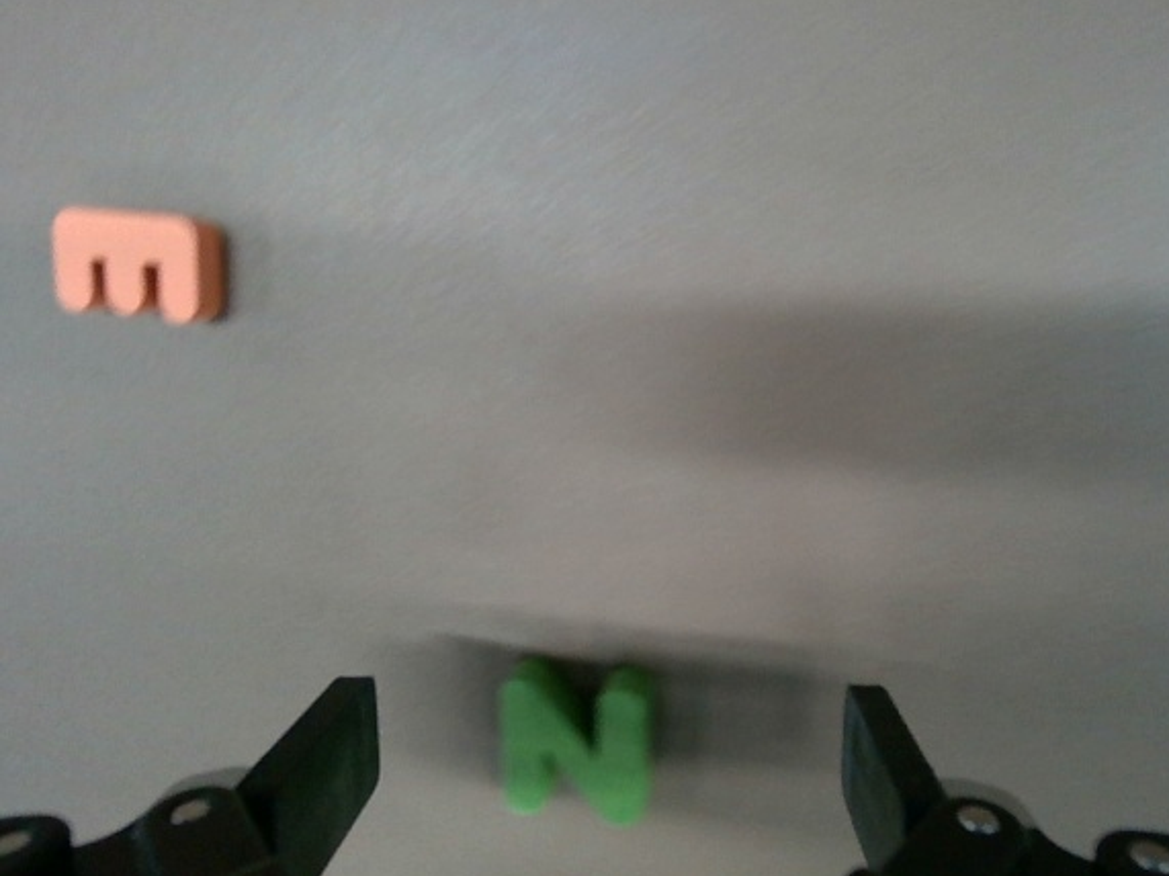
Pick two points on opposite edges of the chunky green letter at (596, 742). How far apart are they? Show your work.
Physical size ~ 3.1 cm
Endpoints: (502, 738), (649, 745)
Size in pixels = sqrt((649 - 502)**2 + (745 - 738)**2) = 147 px
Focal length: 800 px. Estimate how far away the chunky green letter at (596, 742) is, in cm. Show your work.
Distance = focal length * physical size / size in pixels = 800 * 3.1 / 147 = 16.9 cm
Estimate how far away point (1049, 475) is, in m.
0.146
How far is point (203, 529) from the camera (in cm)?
17.4
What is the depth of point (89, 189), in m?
0.163
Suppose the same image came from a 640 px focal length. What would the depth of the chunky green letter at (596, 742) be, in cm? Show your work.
Distance = focal length * physical size / size in pixels = 640 * 3.1 / 147 = 13.5 cm
